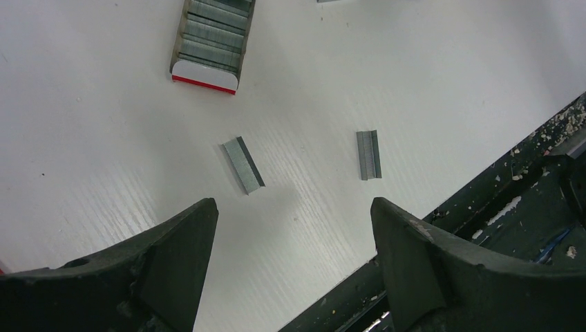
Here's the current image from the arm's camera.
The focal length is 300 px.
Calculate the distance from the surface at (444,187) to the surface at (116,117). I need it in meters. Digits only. 0.244
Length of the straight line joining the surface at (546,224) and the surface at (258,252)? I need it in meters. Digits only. 0.275
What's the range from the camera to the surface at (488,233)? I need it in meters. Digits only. 0.260
